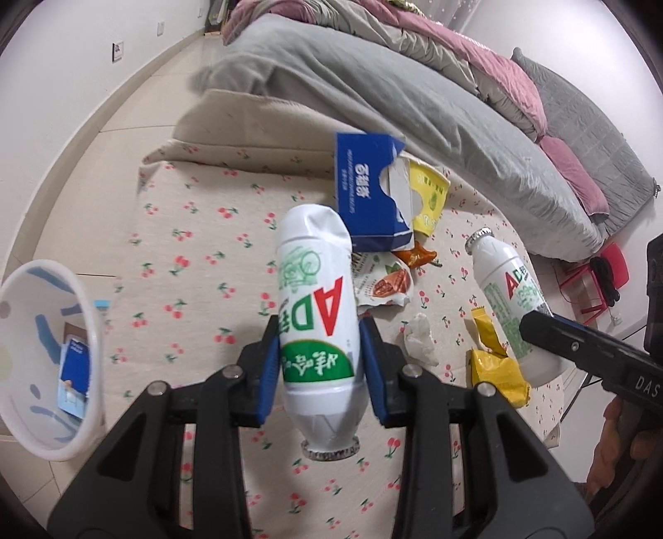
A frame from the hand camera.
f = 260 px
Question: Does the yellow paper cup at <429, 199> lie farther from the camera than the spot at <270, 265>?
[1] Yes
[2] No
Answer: 1

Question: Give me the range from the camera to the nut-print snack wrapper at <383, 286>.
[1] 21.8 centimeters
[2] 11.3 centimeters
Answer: 1

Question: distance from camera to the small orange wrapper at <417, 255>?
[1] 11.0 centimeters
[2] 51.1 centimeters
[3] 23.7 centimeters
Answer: 3

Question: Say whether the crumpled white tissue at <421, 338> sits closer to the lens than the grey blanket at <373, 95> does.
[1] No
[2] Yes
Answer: 2

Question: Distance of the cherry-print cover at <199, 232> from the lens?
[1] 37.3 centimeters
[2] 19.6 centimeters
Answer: 2

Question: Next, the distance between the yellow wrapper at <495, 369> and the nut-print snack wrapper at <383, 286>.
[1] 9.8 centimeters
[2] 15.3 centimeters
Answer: 2

